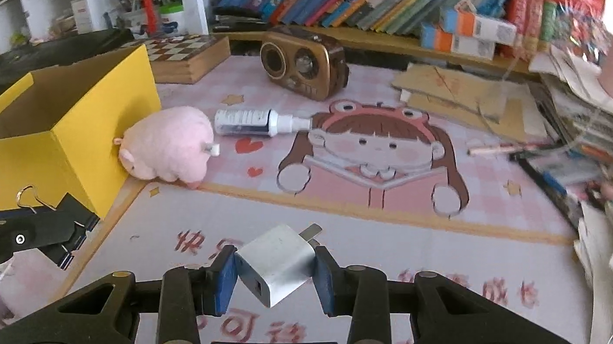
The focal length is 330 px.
Input: Can I get the width of the pink plush pig?
A. 7.3 cm
B. 4.0 cm
Output: A
Input: How far is the pink plush pig at x=169, y=145 from the yellow cardboard box at x=48, y=133?
A. 21.5 cm
B. 11.8 cm
Output: B
Input: Find the depth of the yellow cardboard box.
A. 14.2 cm
B. 8.7 cm
C. 23.0 cm
D. 37.2 cm
Output: C
Input: Which one is closer to the lens, the pink plush pig or the small white bottle, in this image?
A. the small white bottle
B. the pink plush pig
Output: B
